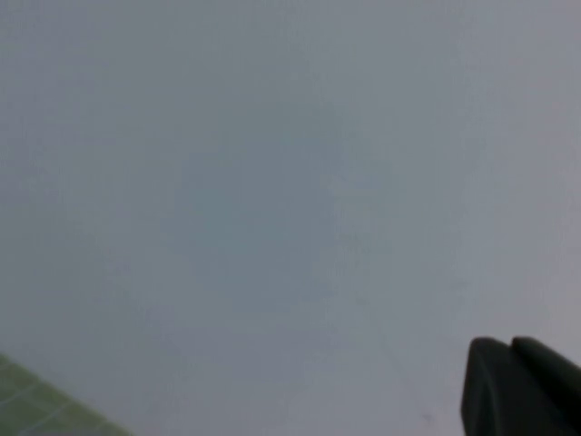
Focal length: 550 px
How far back from the lens is pixel (x=388, y=145)?
(1) 43.8 cm (2) 80.2 cm
(1)
What's the range from the camera to pixel (x=431, y=186)?
(1) 43.1 cm (2) 93.9 cm
(1)
Tell me the distance from the viewpoint to pixel (x=152, y=192).
(1) 14.6 cm (2) 51.2 cm (3) 27.4 cm (4) 95.9 cm
(2)
What's the z-distance of pixel (x=379, y=302) from the camera?
(1) 93.8 cm (2) 186.4 cm (3) 47.2 cm
(3)
I need to know if pixel (x=424, y=331) is closer than 90 cm to the camera.
(1) Yes (2) No
(1)
